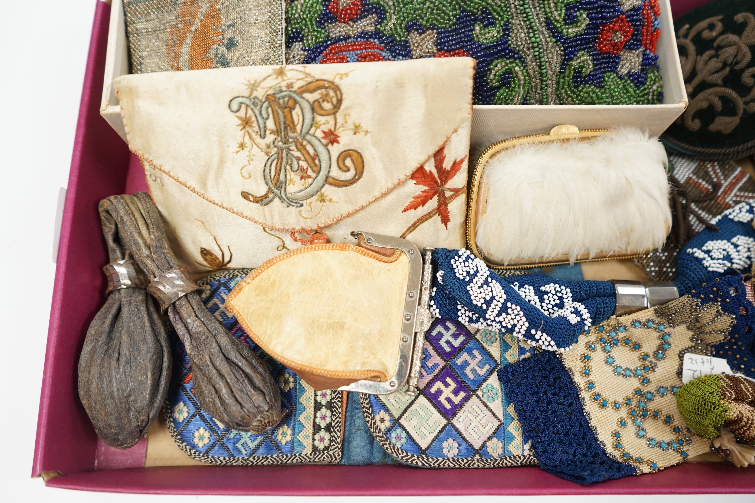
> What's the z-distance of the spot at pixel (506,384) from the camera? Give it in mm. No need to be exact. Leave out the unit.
295
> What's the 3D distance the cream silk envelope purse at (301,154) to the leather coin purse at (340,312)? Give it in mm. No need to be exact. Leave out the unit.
79
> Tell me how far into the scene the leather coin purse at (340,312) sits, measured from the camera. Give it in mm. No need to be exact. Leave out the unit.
261
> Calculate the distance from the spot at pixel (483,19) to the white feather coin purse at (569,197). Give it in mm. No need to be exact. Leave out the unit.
103
